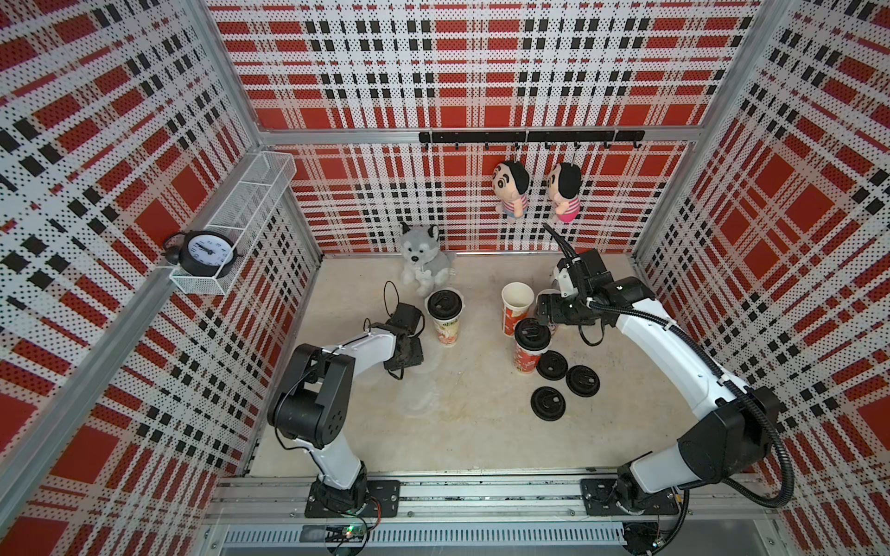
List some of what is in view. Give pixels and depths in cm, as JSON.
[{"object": "red paper cup front", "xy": [526, 363], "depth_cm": 87.5}, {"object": "white wire basket shelf", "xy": [214, 261], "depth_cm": 65.2}, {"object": "black round clock", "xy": [205, 254], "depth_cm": 65.3}, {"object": "grey white husky plush", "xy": [426, 264], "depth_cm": 104.0}]
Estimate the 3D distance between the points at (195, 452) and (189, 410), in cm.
9.5
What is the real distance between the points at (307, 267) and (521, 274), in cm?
77.1
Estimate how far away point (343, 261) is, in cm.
125.0
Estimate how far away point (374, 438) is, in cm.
84.6
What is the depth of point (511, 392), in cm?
90.5
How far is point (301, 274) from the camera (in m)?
1.191
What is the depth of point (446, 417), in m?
0.870
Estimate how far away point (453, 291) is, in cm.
91.1
